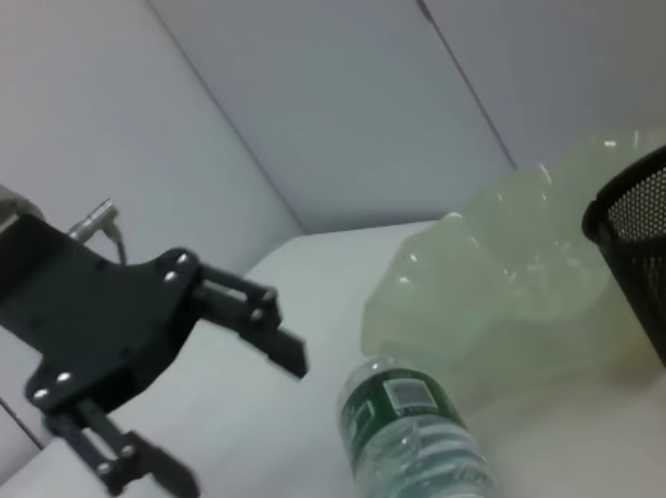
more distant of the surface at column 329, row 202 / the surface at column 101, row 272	the surface at column 329, row 202
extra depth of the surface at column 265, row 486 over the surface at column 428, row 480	18.6 cm
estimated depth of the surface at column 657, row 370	44.6 cm
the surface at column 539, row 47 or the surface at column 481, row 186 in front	the surface at column 539, row 47
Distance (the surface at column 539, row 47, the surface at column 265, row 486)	32.4 cm
